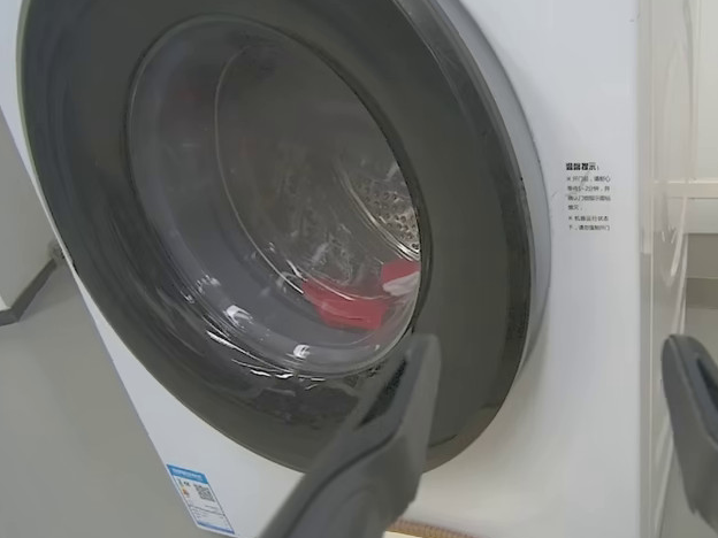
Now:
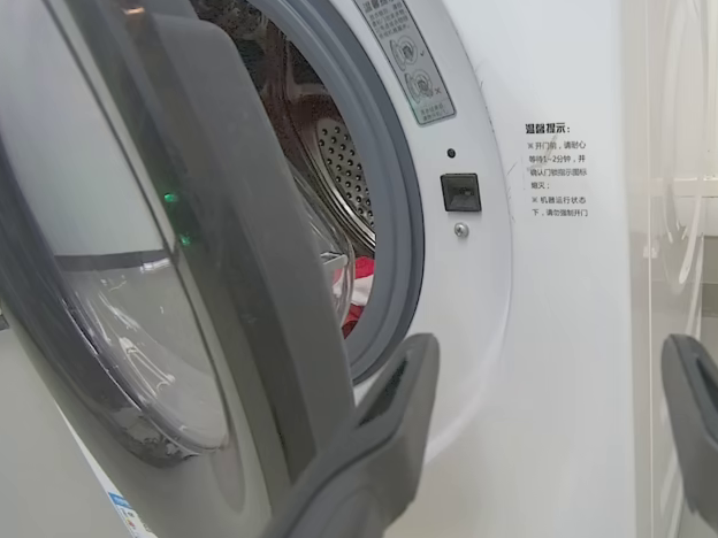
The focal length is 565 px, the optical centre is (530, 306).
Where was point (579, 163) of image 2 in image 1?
[605, 192]
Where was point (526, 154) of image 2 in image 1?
[565, 185]
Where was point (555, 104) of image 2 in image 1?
[587, 144]
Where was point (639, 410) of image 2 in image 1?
[644, 378]
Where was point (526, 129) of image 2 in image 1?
[566, 166]
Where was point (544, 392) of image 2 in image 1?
[570, 364]
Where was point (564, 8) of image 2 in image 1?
[597, 82]
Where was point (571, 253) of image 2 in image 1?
[595, 257]
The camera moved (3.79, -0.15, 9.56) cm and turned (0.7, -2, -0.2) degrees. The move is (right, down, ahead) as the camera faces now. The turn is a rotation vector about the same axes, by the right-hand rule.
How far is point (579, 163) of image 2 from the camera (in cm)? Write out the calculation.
In image 1: (605, 192)
Lens distortion: small
With the camera's turn undone = (605, 192) rotated by (-0.7, 2, 0.2) degrees = (625, 199)
Disparity in x = 625 - 579 = 46 px
Pixels from centre = 625 - 530 = 95 px
Depth = (focal length * move right - pixels from centre * move ahead) / disparity = (565 * 3.79 - 95 * 9.56) / 46 = (2141.35 - 908.2) / 46 = 1233.15 / 46 = 26.8 cm
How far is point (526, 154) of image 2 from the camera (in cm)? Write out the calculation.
In image 1: (565, 185)
Lens distortion: small
With the camera's turn undone = (565, 185) rotated by (-0.7, 2, 0.2) degrees = (585, 192)
Disparity in x = 585 - 526 = 59 px
Pixels from centre = 585 - 530 = 55 px
Depth = (focal length * move right - pixels from centre * move ahead) / disparity = (565 * 3.79 - 55 * 9.56) / 59 = (2141.35 - 525.8) / 59 = 1615.55 / 59 = 27.4 cm
